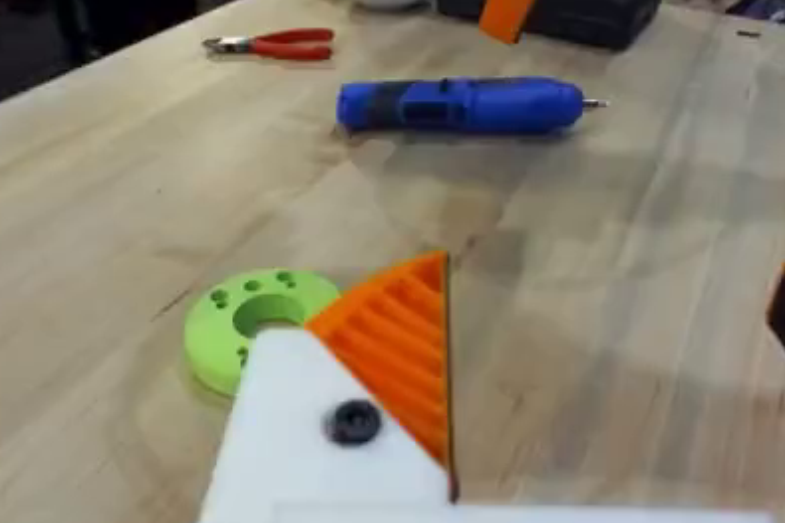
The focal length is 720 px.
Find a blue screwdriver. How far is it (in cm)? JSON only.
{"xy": [533, 104], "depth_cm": 58.9}
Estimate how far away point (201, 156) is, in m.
0.569
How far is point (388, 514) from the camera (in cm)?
10.3
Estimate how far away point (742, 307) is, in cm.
44.6
